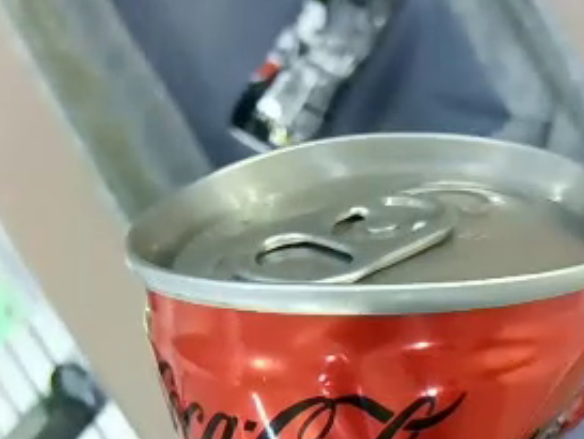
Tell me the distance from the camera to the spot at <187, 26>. about 43.0 cm
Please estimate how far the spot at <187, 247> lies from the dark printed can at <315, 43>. about 27.9 cm
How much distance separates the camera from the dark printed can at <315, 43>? about 38.4 cm
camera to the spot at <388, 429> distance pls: about 8.8 cm
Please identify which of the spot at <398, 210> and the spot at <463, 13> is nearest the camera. the spot at <398, 210>
